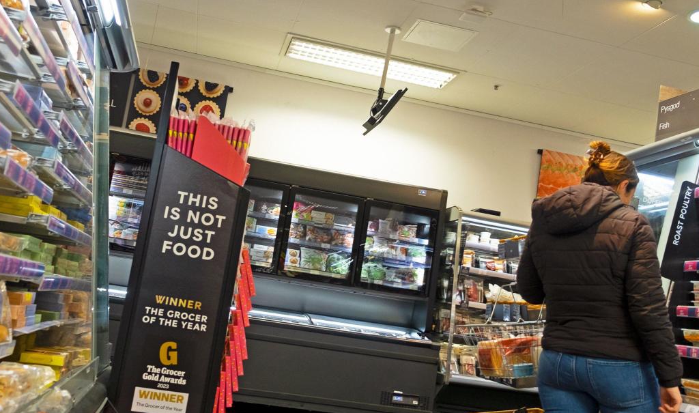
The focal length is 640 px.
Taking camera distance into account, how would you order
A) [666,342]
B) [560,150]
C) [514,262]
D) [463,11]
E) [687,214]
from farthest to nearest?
[560,150], [514,262], [463,11], [687,214], [666,342]

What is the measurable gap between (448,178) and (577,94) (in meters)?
1.66

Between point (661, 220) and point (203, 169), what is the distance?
2403mm

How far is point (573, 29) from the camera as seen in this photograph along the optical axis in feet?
16.6

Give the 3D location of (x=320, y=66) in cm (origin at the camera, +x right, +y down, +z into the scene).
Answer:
(-30, -144, 660)

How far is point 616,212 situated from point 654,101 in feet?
15.2

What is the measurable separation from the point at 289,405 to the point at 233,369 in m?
2.30

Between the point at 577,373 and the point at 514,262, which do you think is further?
the point at 514,262

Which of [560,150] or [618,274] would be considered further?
[560,150]

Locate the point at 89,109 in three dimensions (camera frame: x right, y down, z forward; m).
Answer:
(-0.82, -0.31, 2.03)

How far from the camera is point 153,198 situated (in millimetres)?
2361

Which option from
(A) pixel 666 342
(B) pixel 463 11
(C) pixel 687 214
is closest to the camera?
(A) pixel 666 342

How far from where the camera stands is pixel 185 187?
2384 mm

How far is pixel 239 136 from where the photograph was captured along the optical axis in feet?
9.97

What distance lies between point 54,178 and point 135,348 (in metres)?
0.78

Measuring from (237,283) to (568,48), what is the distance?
3779mm

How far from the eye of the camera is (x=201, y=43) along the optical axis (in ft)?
21.2

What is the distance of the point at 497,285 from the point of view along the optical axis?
6391 mm

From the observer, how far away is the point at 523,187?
750 cm

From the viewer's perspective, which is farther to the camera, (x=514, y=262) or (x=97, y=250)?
(x=514, y=262)

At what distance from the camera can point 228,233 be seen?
7.97 feet

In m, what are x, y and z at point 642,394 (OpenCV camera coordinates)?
(1.00, 0.64, 2.18)

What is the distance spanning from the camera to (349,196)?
606 centimetres
